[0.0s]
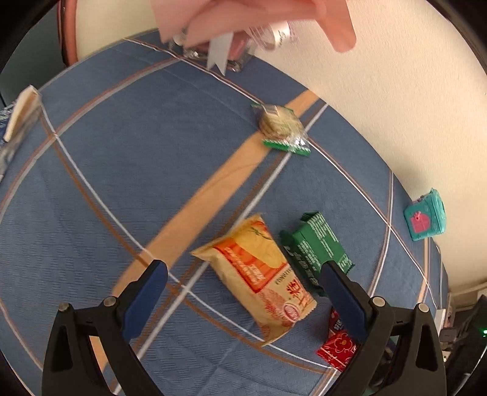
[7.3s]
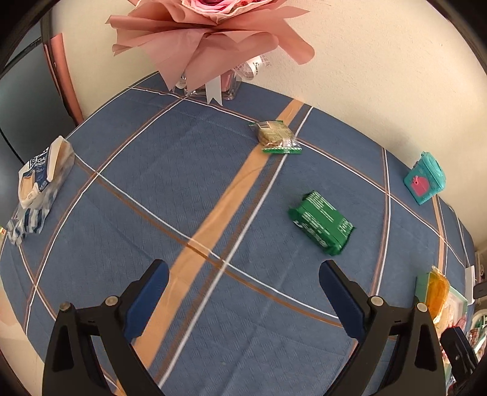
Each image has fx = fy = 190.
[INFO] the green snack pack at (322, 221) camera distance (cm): 20
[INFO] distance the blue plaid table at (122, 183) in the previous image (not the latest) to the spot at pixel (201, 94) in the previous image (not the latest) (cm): 15
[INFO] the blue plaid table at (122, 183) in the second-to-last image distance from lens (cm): 14
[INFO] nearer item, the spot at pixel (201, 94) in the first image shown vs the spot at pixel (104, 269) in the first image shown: spot at pixel (104, 269) in the first image shown
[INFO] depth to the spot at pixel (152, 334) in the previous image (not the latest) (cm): 11
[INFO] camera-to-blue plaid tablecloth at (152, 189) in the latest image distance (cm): 22
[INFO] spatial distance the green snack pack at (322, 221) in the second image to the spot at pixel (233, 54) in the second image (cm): 24
